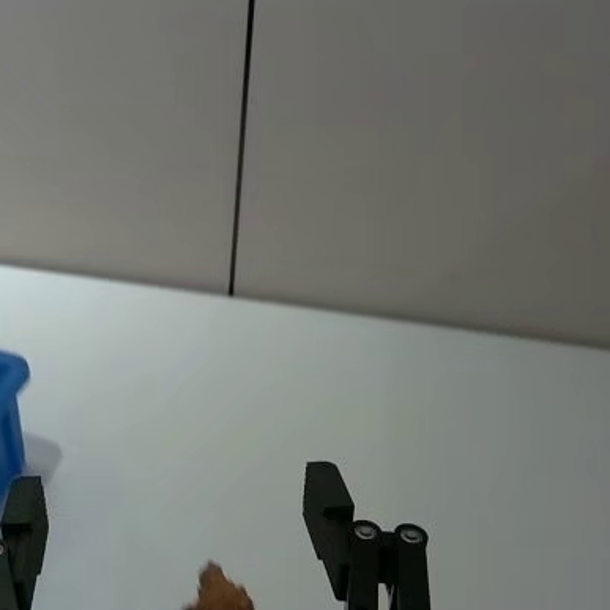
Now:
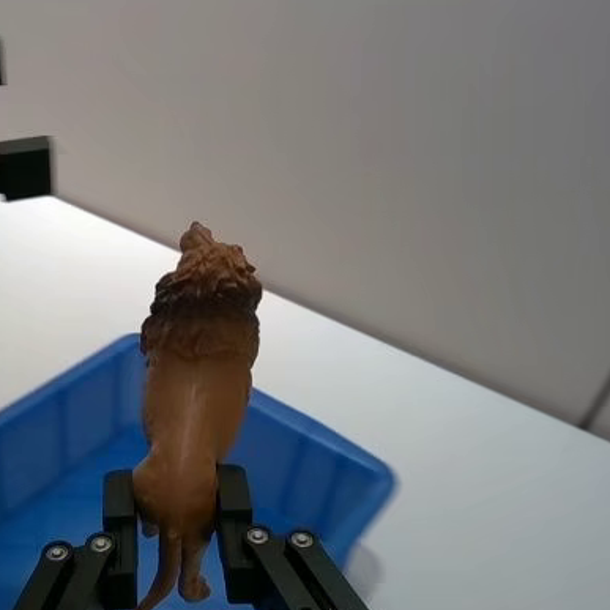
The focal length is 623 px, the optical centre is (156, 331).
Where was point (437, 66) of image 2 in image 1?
[6, 16]
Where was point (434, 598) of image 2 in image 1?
[105, 457]
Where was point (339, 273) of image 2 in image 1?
[2, 223]
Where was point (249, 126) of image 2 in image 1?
out of view
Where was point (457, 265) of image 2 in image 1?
[89, 187]
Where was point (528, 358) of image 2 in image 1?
[168, 250]
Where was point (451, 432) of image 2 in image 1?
[118, 328]
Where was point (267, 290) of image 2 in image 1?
out of view
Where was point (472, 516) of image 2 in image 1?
[136, 386]
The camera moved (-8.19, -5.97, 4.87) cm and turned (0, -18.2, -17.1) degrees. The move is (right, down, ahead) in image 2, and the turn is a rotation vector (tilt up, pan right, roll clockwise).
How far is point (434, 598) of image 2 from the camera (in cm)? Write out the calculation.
In image 1: (105, 457)
Lens distortion: small
Without the rotation = (105, 457) rotated by (0, 18.2, 17.1) degrees = (267, 468)
Shift in x = 267 - 434 = -167 px
Pixels from centre = 267 - 156 = 111 px
Depth = (focal length * move right - pixels from centre * move ahead) / shift = (623 * (-8.19) - 111 * 4.87) / (-167) = (-5102.37 - 540.57) / (-167) = -5642.94 / (-167) = 33.8 cm
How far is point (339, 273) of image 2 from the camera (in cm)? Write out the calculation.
In image 1: (2, 223)
Lens distortion: small
Without the rotation = (2, 223) rotated by (0, 18.2, 17.1) degrees = (238, 214)
Shift in x = 238 - 339 = -101 px
Pixels from centre = 238 - 156 = 82 px
Depth = (focal length * move right - pixels from centre * move ahead) / shift = (623 * (-8.19) - 82 * 4.87) / (-101) = (-5102.37 - 399.34) / (-101) = -5501.71 / (-101) = 54.5 cm
